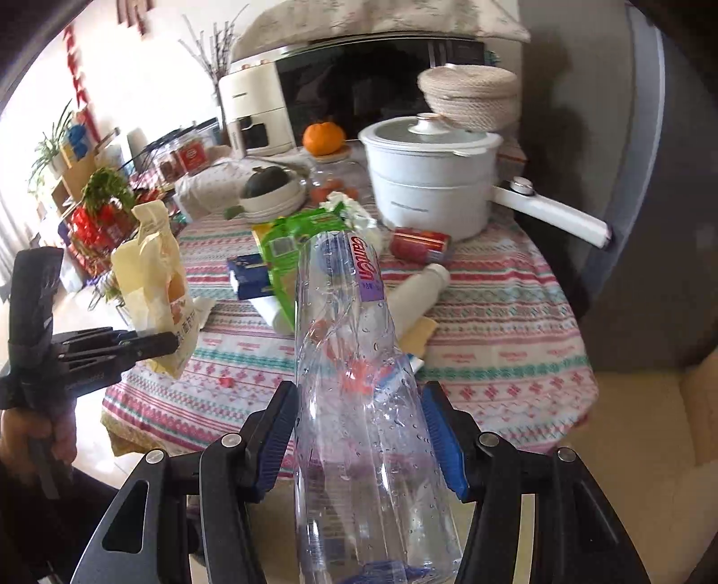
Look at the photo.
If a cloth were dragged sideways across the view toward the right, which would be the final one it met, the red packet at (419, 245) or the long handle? the long handle
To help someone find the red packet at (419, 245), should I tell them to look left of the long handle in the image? yes
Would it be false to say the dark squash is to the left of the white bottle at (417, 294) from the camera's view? no
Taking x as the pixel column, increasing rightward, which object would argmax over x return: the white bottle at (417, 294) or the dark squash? the white bottle
